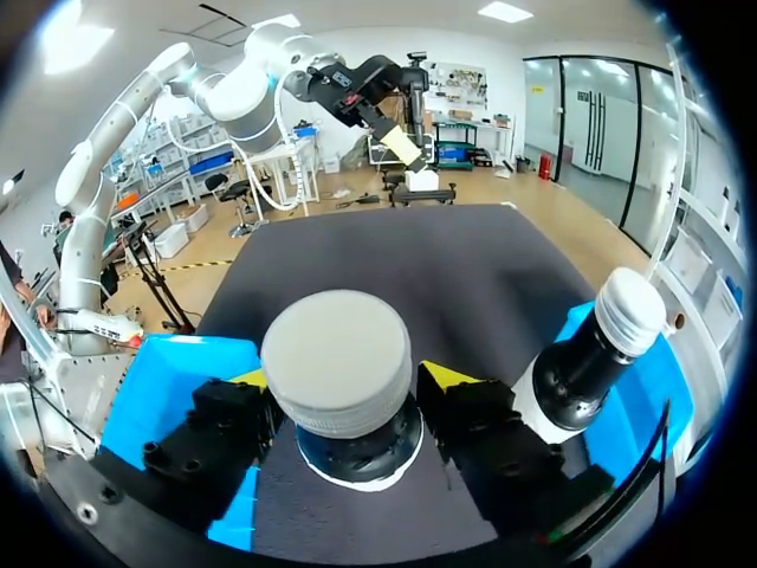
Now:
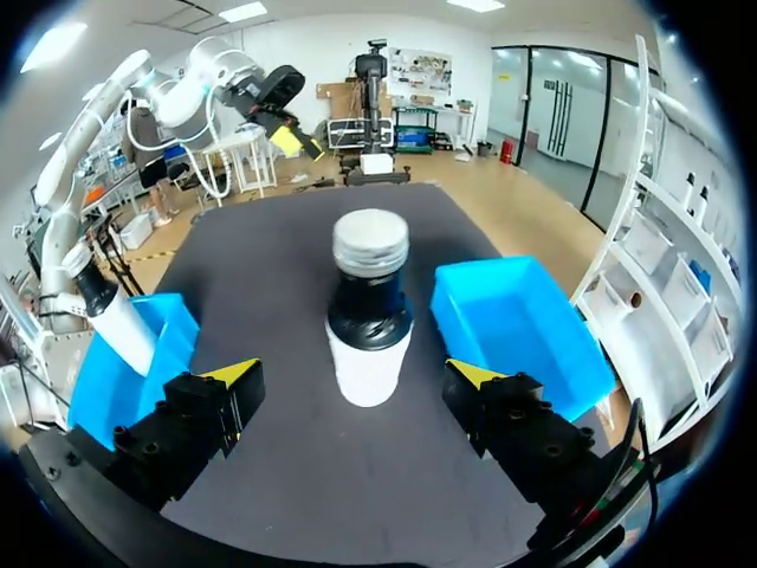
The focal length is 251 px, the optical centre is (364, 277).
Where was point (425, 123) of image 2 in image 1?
[464, 139]
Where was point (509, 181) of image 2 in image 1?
[549, 198]
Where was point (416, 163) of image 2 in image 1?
[458, 180]
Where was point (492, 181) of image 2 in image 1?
[532, 198]
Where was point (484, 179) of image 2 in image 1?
[524, 196]
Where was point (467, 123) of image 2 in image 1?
[506, 138]
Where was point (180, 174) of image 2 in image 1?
[218, 185]
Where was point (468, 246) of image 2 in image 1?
[564, 276]
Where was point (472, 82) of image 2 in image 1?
[507, 95]
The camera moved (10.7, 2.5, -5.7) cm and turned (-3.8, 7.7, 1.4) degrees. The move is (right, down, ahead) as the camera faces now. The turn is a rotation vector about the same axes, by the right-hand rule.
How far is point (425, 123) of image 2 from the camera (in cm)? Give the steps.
In image 1: (464, 139)
Lens distortion: too large to triangulate
Estimated depth ≈ 344.8 cm
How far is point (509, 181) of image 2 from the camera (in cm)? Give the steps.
In image 1: (549, 198)
Lens distortion: too large to triangulate
Estimated depth ≈ 268.5 cm
